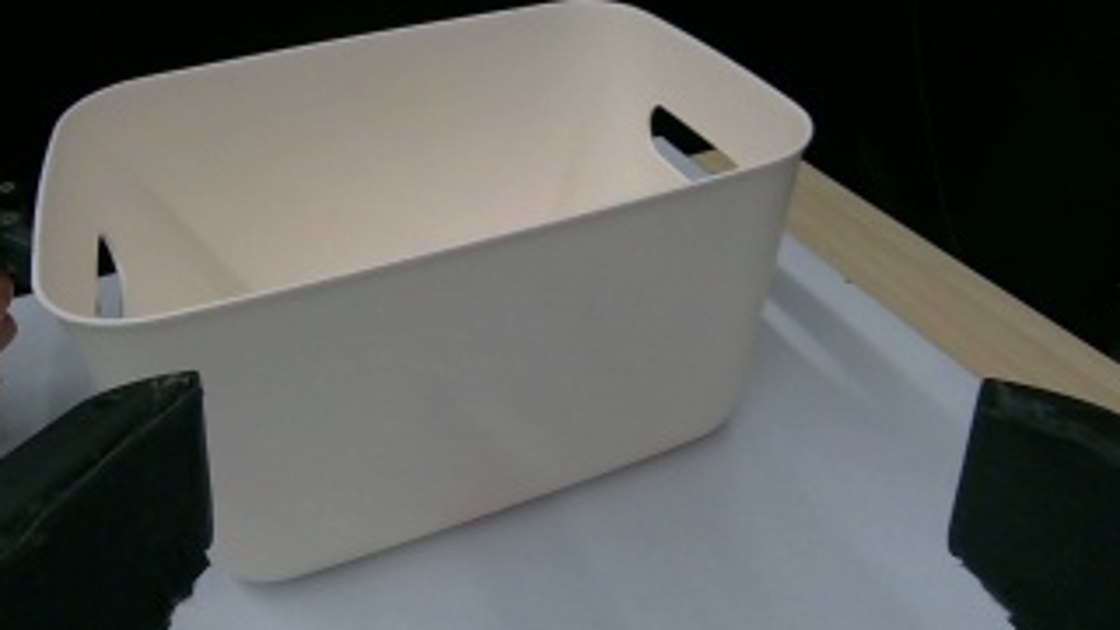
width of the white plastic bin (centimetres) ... 23
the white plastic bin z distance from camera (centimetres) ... 23
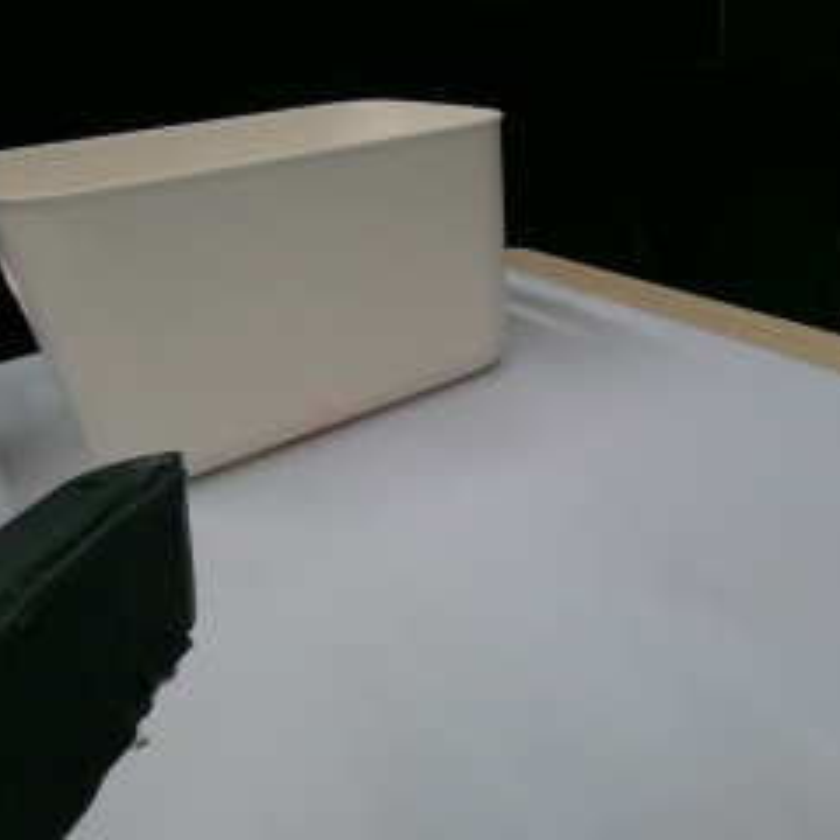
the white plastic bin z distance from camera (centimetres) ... 35
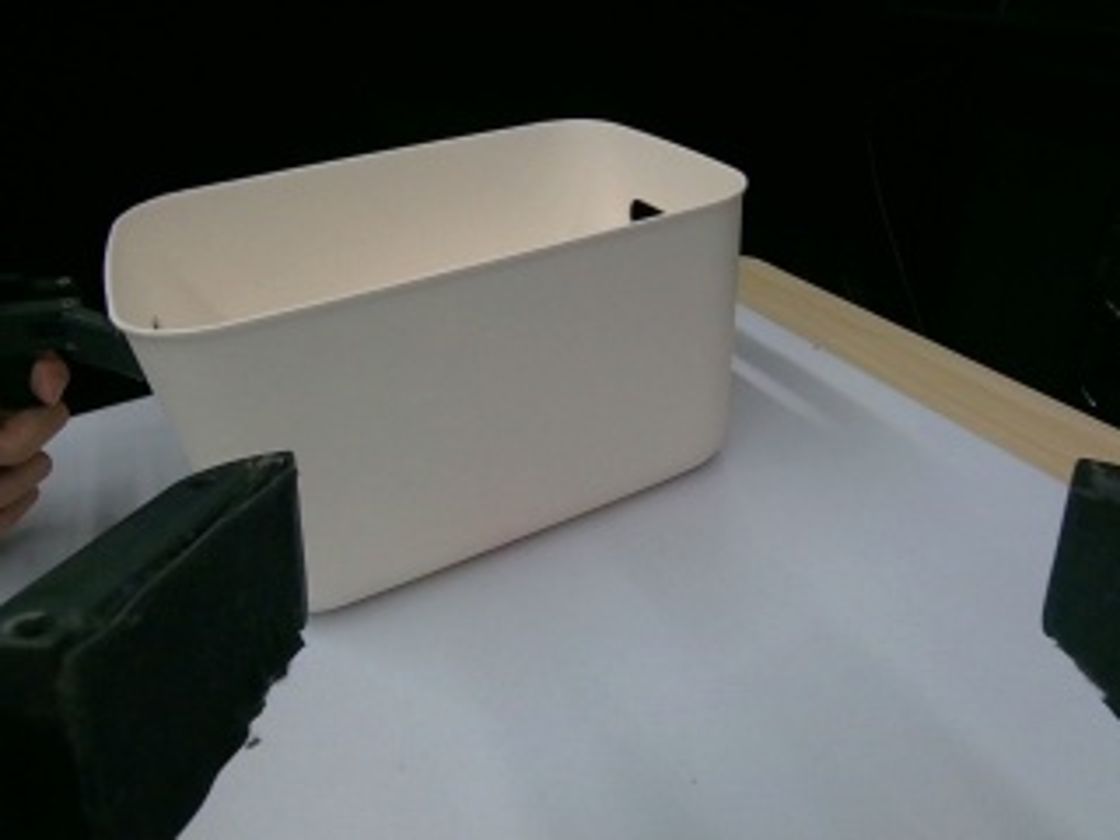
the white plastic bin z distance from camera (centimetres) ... 27
